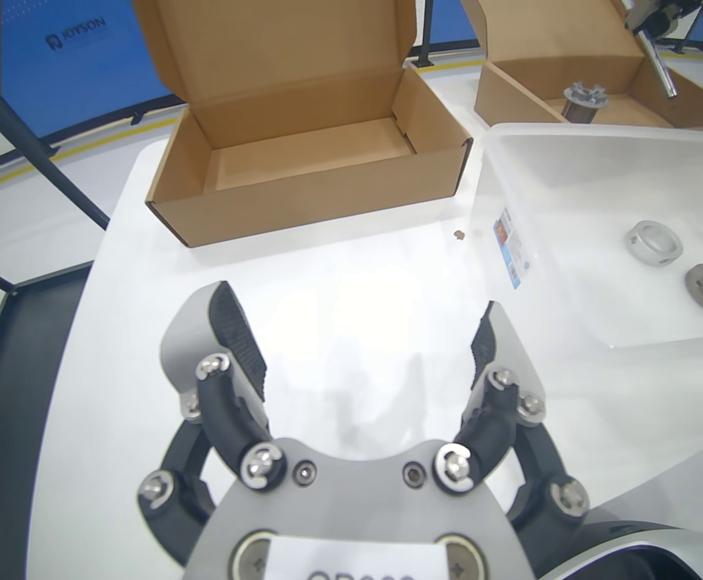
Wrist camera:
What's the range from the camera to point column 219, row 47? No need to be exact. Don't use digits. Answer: thirty centimetres
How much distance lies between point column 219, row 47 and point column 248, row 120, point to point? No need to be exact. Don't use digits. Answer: eight centimetres
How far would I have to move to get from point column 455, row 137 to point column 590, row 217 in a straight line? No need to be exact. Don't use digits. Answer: eighteen centimetres
